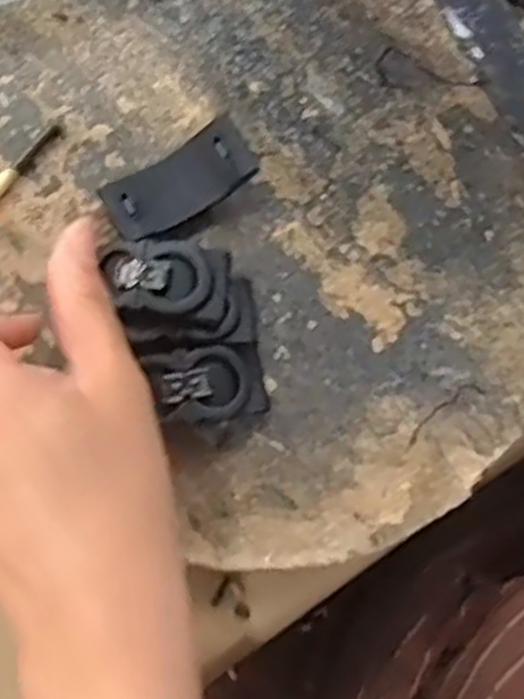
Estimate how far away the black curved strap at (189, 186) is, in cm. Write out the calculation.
Endpoints: (111, 226), (248, 144)
True span ≈ 6.0 cm
Apparent span = √((248 - 111)² + (226 - 144)²) = 160 px
Focal length ≈ 850 px
Distance = focal length × true span / apparent span = 850 × 6.0 / 160 = 31.9 cm
